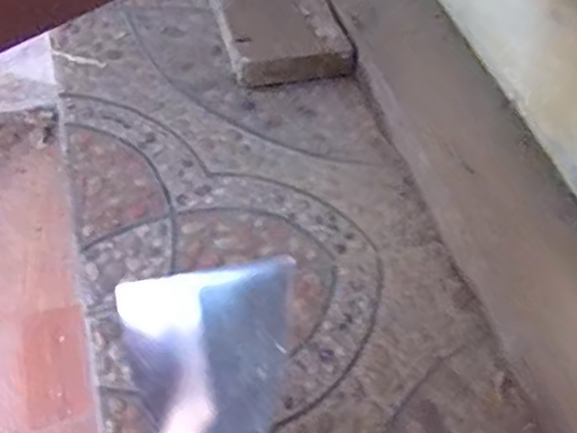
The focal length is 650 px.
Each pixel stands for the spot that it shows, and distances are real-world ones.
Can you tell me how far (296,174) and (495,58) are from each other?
0.662 ft

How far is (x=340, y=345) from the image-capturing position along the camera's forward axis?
456 millimetres

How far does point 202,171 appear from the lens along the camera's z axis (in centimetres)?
53.3

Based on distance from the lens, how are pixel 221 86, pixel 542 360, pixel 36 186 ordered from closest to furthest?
pixel 542 360 < pixel 221 86 < pixel 36 186

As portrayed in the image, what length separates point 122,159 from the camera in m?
0.532

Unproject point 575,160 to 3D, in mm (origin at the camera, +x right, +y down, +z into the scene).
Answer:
(218, -43, 496)

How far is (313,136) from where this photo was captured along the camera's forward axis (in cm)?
56.9

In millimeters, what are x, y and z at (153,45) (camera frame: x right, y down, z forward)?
(-129, -165, 621)

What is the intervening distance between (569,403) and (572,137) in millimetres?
201

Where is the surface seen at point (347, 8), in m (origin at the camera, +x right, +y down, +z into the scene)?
(0.058, -0.204, 0.635)

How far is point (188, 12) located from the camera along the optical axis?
25.83 inches

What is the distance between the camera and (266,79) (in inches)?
23.20

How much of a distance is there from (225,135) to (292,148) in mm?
59

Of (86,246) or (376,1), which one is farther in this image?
(376,1)

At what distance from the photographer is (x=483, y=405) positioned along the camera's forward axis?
43.9cm

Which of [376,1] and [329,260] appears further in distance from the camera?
[376,1]

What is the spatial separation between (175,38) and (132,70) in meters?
0.061

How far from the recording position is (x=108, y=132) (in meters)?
0.546

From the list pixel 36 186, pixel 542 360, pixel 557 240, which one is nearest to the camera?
pixel 542 360

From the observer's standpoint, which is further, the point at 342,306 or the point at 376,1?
the point at 376,1

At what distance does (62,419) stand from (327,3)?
0.464m

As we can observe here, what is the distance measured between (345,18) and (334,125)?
0.119m

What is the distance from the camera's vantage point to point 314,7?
0.630 meters
